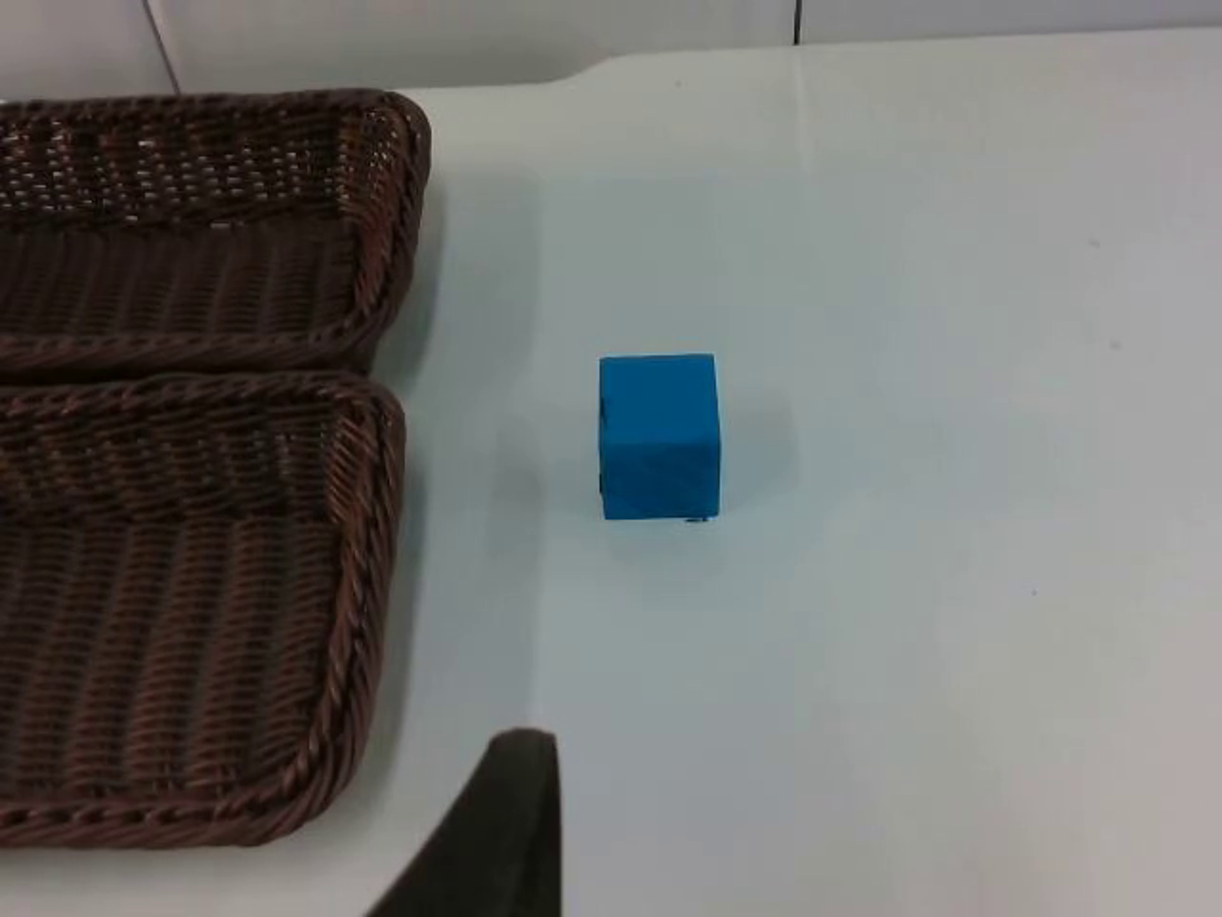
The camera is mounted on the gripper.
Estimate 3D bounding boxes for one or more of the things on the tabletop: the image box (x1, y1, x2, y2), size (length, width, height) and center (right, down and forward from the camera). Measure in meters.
- blue cube: [600, 355, 722, 520]; [0.049, 0.047, 0.048]; [0.020, -0.007, 0.483] m

